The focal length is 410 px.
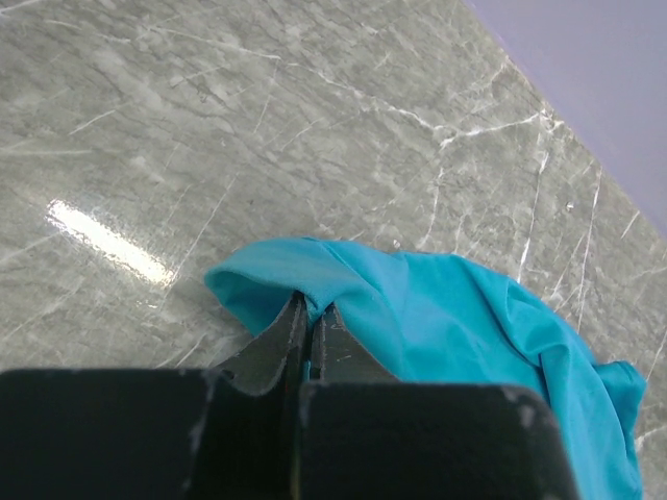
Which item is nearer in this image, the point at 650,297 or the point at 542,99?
the point at 542,99

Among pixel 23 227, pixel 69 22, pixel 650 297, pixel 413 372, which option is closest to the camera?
pixel 23 227

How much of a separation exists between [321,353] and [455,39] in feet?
1.383

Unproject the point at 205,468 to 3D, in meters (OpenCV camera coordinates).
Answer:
(-0.012, 0.020, 0.037)

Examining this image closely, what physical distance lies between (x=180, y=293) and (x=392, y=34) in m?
0.295

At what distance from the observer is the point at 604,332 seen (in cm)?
47.2

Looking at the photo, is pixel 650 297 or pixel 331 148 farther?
pixel 650 297

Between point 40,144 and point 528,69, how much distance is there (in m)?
0.471

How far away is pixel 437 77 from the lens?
1.288ft

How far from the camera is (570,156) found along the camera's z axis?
48.0 cm

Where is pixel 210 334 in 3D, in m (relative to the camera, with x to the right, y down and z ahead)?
(-0.080, 0.054, 0.269)

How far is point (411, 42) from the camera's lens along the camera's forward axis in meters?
0.383

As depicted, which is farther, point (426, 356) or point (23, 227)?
point (426, 356)

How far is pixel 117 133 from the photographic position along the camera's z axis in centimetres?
25.7

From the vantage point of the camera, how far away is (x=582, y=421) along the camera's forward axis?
1.315ft

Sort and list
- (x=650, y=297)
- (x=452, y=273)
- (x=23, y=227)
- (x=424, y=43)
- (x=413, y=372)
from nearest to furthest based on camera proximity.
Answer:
(x=23, y=227) → (x=413, y=372) → (x=452, y=273) → (x=424, y=43) → (x=650, y=297)

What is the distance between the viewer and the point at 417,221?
1.182 ft

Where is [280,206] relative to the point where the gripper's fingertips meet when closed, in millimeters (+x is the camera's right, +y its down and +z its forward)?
(-32, -52, 153)

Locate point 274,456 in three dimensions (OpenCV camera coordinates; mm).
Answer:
(-9, 30, 61)

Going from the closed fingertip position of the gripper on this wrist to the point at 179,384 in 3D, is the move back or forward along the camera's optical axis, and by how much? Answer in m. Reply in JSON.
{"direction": "back", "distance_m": 0.116}

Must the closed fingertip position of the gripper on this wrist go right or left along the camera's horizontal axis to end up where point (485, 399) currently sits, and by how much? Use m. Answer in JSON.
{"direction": "right", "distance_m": 0.018}

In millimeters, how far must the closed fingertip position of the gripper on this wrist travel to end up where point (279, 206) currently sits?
165

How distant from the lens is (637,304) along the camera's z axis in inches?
20.06

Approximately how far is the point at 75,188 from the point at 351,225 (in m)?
0.191

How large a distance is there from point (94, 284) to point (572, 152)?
512mm

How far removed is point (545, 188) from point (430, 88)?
178mm

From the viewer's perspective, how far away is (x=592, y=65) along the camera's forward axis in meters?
0.419
